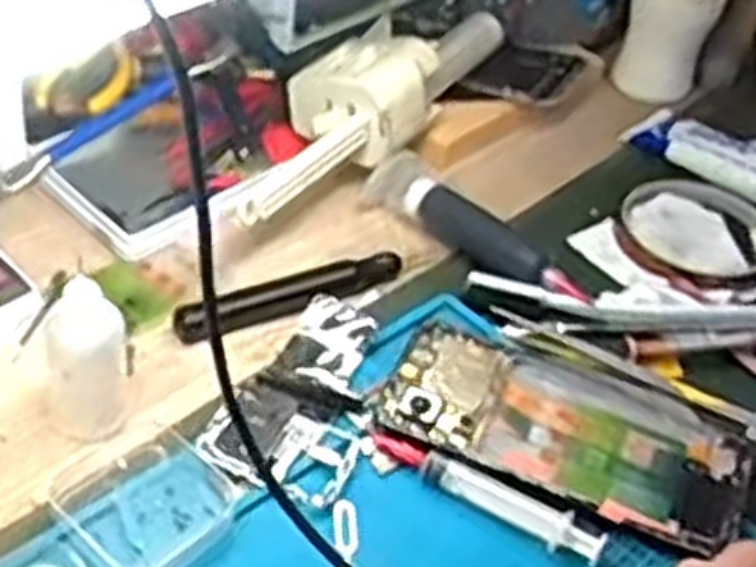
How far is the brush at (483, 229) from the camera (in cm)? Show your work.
Edges: (375, 168), (589, 299)
Actual size parallel to the image plane ≈ 13.4 cm
Size in the image = √((589 − 375)² + (299 − 168)²) = 251 px
Focal length ≈ 1180 px
Depth = focal length × actual size / size in the image = 1180 × 13.4 / 251 = 63.0 cm
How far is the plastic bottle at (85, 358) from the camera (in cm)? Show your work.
Edges: (80, 273), (92, 441)
Actual size parallel to the image plane ≈ 7.4 cm
Size in the image = √((92 − 80)² + (441 − 273)²) = 168 px
Depth = focal length × actual size / size in the image = 1180 × 7.4 / 168 = 52.0 cm
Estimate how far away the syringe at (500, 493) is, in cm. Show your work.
Edges: (374, 445), (604, 550)
Actual size parallel to the image plane ≈ 10.8 cm
Size in the image = √((604 − 374)² + (550 − 445)²) = 253 px
Depth = focal length × actual size / size in the image = 1180 × 10.8 / 253 = 50.4 cm
